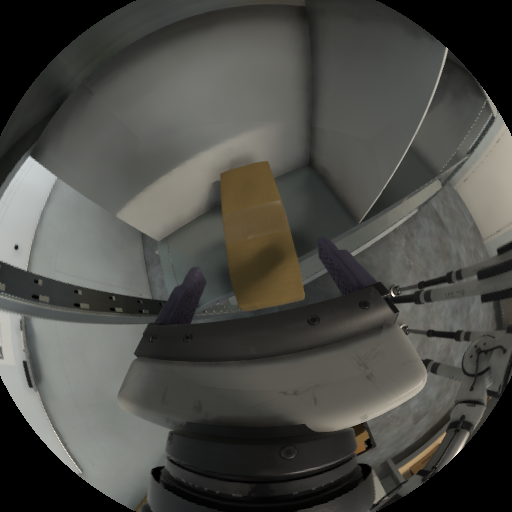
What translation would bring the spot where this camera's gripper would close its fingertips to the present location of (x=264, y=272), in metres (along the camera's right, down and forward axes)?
(0.007, 0.013, 0.038)

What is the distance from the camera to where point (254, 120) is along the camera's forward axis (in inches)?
8.27

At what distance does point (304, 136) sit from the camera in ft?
0.895

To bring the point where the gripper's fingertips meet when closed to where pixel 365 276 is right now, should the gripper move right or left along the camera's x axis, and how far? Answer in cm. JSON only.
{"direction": "right", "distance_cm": 6.0}

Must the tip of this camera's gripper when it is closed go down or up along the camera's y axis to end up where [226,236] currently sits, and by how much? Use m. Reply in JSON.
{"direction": "up", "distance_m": 0.030}

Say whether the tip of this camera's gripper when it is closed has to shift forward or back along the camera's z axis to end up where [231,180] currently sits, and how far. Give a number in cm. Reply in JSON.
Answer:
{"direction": "forward", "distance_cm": 8.7}

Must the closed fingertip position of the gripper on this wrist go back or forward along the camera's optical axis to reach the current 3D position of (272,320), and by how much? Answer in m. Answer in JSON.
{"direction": "back", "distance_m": 0.092}

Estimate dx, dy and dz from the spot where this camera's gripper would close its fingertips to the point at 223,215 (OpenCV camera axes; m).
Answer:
(-0.046, -0.060, 0.070)

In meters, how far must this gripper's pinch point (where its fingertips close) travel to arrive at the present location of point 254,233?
0.063

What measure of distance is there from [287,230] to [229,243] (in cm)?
7.3

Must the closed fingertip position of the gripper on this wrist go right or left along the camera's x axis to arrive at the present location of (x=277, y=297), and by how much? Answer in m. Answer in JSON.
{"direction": "right", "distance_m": 0.021}

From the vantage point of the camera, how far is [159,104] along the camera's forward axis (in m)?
0.127

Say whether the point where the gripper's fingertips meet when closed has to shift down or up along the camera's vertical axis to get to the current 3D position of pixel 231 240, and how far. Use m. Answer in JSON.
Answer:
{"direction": "up", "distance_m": 0.025}

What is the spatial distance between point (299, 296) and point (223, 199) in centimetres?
16.5

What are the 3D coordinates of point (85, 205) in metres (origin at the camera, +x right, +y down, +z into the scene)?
(-1.325, -0.392, 0.804)

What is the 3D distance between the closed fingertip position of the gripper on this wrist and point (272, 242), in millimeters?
54

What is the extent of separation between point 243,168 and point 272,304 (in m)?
0.204

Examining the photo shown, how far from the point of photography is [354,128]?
165mm

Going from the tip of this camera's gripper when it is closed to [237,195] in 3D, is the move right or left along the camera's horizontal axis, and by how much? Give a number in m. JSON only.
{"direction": "left", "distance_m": 0.028}

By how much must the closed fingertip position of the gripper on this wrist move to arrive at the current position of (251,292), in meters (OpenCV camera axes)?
(-0.007, 0.035, 0.035)
